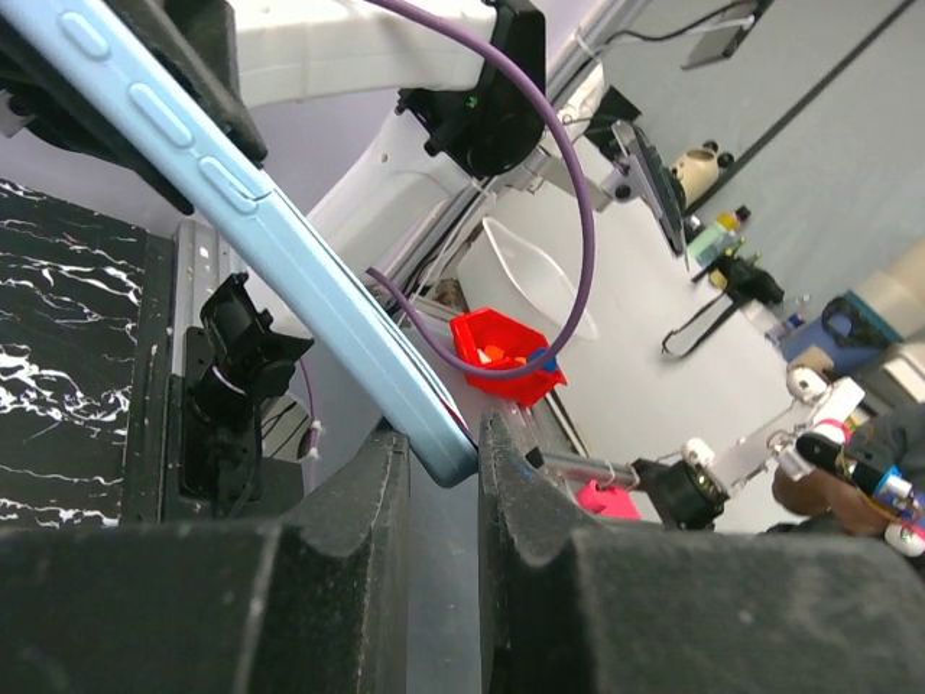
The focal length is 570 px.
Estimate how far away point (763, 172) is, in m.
2.507
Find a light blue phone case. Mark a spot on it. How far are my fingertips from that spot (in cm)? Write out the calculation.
Where the fingertips would meet: at (444, 420), depth ≈ 14.9 cm
Light blue phone case: at (78, 35), depth ≈ 8.5 cm
Ahead = object depth − fingertip depth = 8.5 − 14.9 = -6.4 cm
Right of the fingertips ≈ -5.5 cm
Down from the fingertips ≈ -6.6 cm
Total distance = √(ahead² + right² + down²) = √((-6.4)² + (-5.5)² + (-6.6)²) = 10.7 cm
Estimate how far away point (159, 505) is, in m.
0.455
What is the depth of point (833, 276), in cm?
223.6
